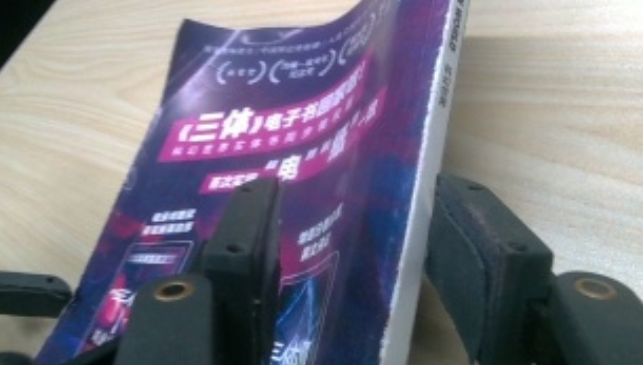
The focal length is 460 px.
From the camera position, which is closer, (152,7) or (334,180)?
(334,180)

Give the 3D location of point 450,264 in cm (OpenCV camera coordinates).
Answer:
(2.4, 1.5, 8.6)

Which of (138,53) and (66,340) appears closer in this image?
(66,340)

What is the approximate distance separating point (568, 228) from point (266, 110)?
0.14m

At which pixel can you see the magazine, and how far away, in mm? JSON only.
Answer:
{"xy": [289, 127], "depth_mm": 204}

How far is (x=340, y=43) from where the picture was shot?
8.28 inches

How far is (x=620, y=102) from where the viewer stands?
0.460ft

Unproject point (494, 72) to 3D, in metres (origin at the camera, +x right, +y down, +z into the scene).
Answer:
(0.063, -0.040, 0.169)

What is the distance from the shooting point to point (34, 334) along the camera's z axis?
228mm

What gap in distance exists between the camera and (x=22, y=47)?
1.619 ft

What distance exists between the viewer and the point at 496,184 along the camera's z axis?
14.7 centimetres

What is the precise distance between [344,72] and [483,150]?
7.1cm

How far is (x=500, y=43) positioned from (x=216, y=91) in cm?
13.9

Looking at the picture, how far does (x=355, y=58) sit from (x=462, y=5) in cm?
8.4

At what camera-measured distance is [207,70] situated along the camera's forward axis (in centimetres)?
24.8

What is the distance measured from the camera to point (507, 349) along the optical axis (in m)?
0.07

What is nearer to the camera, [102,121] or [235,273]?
[235,273]

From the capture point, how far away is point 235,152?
0.21 m
